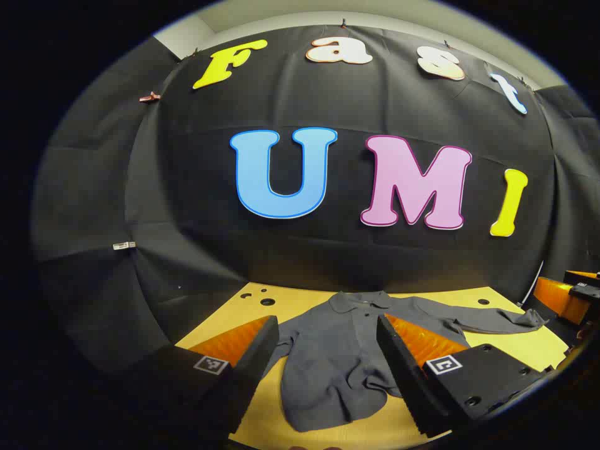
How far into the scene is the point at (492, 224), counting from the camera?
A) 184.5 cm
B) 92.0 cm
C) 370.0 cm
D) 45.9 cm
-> D
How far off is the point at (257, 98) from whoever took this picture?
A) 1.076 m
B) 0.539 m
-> B
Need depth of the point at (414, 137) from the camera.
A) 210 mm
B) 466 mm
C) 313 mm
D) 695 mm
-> B
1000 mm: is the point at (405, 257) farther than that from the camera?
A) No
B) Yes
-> A
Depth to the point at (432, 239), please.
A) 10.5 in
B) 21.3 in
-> B
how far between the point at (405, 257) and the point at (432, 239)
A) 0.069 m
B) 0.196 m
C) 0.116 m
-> C
